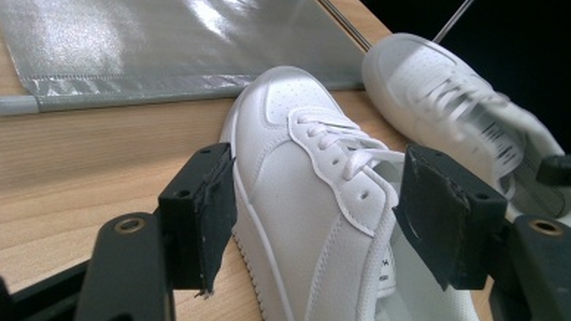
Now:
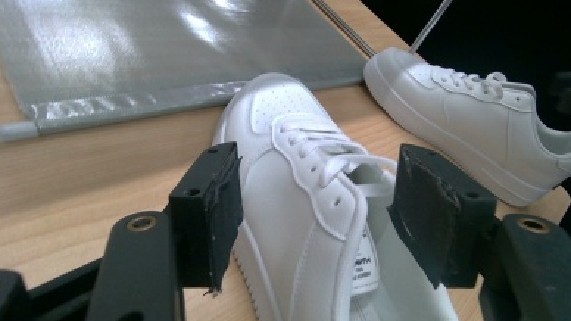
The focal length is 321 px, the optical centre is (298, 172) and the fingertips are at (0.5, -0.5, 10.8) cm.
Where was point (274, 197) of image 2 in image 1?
[290, 189]
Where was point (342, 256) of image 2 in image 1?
[369, 254]
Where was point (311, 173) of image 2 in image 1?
[333, 165]
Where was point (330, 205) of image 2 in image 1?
[356, 198]
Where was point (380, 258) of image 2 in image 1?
[396, 261]
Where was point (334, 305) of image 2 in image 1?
[360, 306]
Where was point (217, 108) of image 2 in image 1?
[227, 99]
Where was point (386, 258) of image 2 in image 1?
[402, 261]
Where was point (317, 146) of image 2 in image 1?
[338, 139]
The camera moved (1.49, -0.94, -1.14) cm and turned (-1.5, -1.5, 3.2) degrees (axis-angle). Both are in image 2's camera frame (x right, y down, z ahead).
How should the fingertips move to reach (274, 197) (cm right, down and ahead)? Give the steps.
Match in image 1: (290, 189)
Lens distortion: small
With the camera's turn undone = (290, 189) rotated by (1.5, 1.5, -3.2) degrees = (299, 181)
Shift in x = 299 - 274 = 25 px
Pixels from centre = 299 - 298 = 1 px
Depth = (focal length · move right - pixels from centre · move ahead) / shift = (321 · 1.49 - 1 · (-1.14)) / 25 = (478.29 - (-1.14)) / 25 = 479.43 / 25 = 19.2 cm
Right of the camera = (x - centre x) · depth / focal length = (274 - 298) · 19.2 / 321 = -1.4 cm
Down from the camera = (y - centre y) · depth / focal length = (197 - 172) · 19.2 / 321 = 1.5 cm
Offset = (right, down, depth) - fingertips = (-1.4, 1.5, 19.2) - (0.5, -0.5, 10.8) = (-1.9, 2.0, 8.4) cm
Between the fingers? no
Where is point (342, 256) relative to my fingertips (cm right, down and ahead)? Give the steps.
Match in image 1: (369, 254)
Lens distortion: small
With the camera's turn undone = (369, 254) rotated by (1.5, 1.5, -3.2) degrees = (382, 241)
Shift in x = 382 - 342 = 40 px
Pixels from centre = 382 - 298 = 84 px
Depth = (focal length · move right - pixels from centre · move ahead) / shift = (321 · 1.49 - 84 · (-1.14)) / 40 = (478.29 - (-95.76)) / 40 = 574.05 / 40 = 14.4 cm
Right of the camera = (x - centre x) · depth / focal length = (342 - 298) · 14.4 / 321 = 2.0 cm
Down from the camera = (y - centre y) · depth / focal length = (256 - 172) · 14.4 / 321 = 3.8 cm
Offset = (right, down, depth) - fingertips = (2.0, 3.8, 14.4) - (0.5, -0.5, 10.8) = (1.5, 4.3, 3.6) cm
Between the fingers? no
